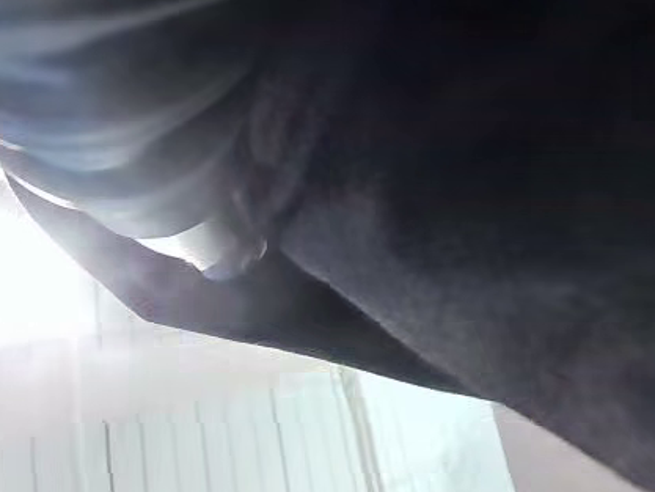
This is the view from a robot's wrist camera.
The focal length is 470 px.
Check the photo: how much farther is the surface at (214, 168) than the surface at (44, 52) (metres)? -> 0.020 m
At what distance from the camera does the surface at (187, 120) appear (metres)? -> 0.058 m
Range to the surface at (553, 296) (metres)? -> 0.067 m
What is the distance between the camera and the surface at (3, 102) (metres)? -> 0.052 m
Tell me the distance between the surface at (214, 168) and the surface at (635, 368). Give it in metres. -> 0.063 m
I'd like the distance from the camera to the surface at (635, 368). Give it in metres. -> 0.064 m
